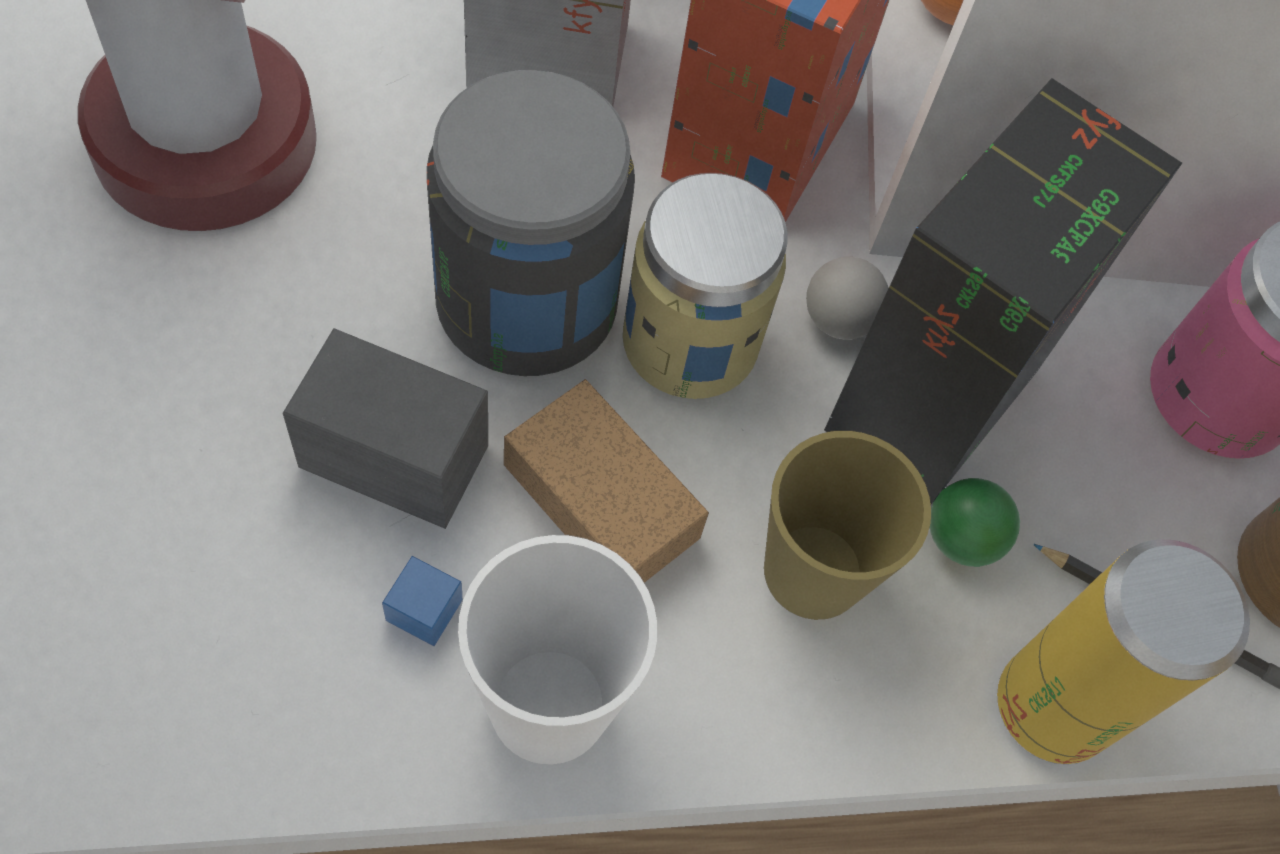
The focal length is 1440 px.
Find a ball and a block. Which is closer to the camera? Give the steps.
Ball: at (846, 297), depth ≈ 67.5 cm
Block: at (388, 427), depth ≈ 60.3 cm
Depths: 60.3 < 67.5
Closer to the camera: block
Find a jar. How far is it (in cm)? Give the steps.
Pixel: (704, 284)
Endpoints: (632, 268), (774, 303)
Apparent size = sqrt((774 - 632)^2 + (303 - 268)^2) = 146 px
True size ≈ 6.3 cm
Depth = focal length * true size / apparent size = 1440 * 6.3 / 146 = 62.1 cm
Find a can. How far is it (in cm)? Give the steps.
Pixel: (1124, 651)
Endpoints: (1080, 593), (1159, 712)
Apparent size = sqrt((1159 - 1080)^2 + (712 - 593)^2) = 143 px
True size ≈ 5.2 cm
Depth = focal length * true size / apparent size = 1440 * 5.2 / 143 = 52.4 cm
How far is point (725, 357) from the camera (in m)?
0.65
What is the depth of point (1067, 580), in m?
0.66
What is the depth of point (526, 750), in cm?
57.6
